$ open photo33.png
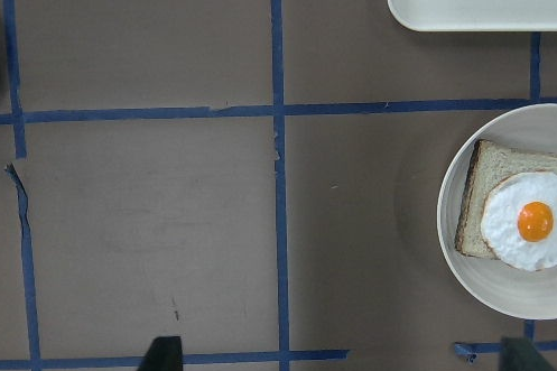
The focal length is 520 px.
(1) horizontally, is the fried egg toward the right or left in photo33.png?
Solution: Right.
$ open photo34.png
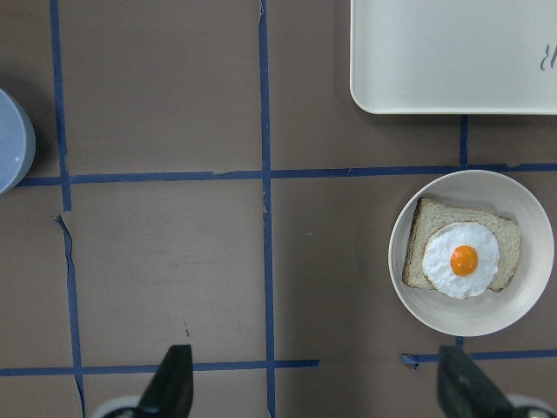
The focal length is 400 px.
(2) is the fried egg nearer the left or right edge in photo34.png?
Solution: Right.
